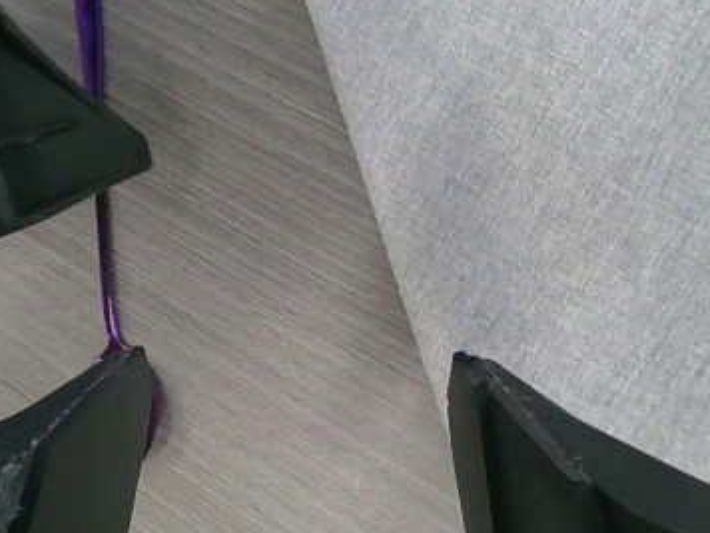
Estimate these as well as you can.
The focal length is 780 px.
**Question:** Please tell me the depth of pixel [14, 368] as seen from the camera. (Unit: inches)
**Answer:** ~13.2 inches

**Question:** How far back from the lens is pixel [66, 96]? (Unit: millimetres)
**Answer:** ~242 millimetres

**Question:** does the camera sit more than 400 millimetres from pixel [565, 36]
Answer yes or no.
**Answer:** No

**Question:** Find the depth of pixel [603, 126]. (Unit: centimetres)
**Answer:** ~28.6 centimetres

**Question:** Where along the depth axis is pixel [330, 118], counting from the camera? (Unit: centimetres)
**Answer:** ~30.8 centimetres

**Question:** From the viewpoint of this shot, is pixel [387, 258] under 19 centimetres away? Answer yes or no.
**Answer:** No

